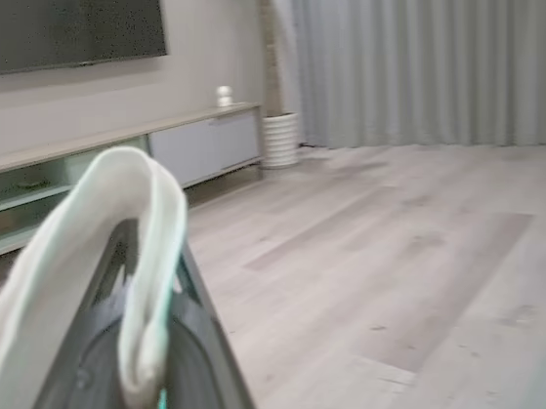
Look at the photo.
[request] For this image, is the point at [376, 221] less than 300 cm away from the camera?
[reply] Yes
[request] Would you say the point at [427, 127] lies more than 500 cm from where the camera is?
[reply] No
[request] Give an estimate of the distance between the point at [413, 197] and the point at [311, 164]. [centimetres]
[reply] Approximately 104.6 cm
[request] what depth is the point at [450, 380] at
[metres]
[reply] Approximately 1.156 m
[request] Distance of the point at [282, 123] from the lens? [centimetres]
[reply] Approximately 324.6 cm
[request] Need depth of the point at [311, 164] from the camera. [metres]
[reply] Approximately 3.412 m
